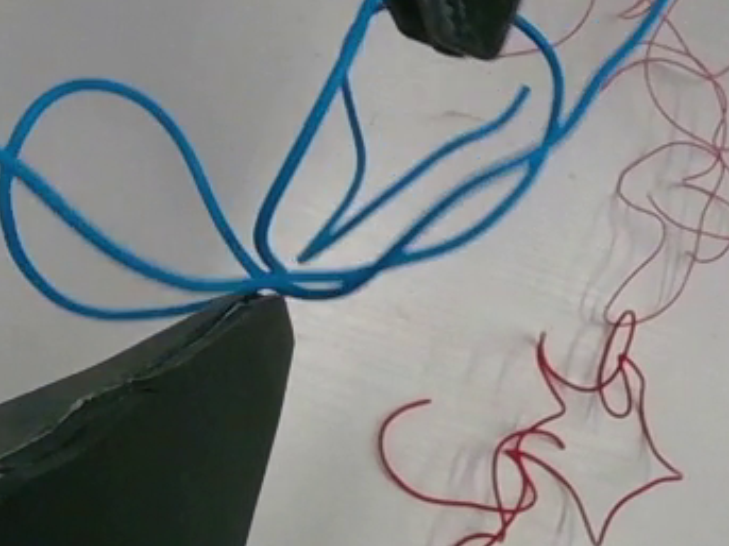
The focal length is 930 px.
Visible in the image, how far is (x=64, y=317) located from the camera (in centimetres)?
38.0

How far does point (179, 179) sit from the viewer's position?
39.3cm

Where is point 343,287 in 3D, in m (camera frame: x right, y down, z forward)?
(-0.007, 0.006, 0.396)

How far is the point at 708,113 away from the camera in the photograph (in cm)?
44.3

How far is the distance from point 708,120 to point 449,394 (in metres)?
0.192

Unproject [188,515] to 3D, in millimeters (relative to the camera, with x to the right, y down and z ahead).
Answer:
(-20, 29, 120)

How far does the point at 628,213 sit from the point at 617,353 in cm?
6.7

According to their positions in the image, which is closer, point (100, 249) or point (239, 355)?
point (239, 355)

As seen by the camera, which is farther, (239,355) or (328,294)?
(328,294)

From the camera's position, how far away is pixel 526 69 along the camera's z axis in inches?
16.82

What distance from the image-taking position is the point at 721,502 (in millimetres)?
417

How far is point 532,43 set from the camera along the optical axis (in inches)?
16.90

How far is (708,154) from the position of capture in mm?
440

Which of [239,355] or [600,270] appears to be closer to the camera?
[239,355]

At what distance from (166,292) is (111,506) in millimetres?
290

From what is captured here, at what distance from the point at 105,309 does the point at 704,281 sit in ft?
0.868

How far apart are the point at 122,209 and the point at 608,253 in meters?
0.210

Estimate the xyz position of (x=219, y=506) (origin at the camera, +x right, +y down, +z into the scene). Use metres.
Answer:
(-0.018, 0.030, 0.129)

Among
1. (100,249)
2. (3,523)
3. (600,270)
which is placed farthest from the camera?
(600,270)

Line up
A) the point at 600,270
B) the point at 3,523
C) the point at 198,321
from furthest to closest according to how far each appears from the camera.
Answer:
1. the point at 600,270
2. the point at 198,321
3. the point at 3,523

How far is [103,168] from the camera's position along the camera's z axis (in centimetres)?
38.9

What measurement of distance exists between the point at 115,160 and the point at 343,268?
0.324 feet

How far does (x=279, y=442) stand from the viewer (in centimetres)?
38.7
